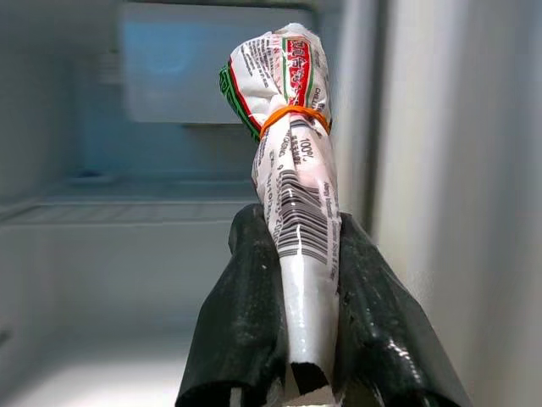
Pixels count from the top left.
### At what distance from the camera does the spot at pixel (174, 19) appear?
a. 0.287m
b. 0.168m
a.

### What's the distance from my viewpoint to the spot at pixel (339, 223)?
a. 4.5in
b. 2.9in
b.

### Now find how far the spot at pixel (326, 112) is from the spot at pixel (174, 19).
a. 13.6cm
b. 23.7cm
b.

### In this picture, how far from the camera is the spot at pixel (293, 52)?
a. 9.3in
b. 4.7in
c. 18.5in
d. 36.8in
b.

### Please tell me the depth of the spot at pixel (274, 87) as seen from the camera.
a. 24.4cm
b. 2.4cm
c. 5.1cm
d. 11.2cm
d.

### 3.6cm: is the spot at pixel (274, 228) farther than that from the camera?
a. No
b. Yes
b.

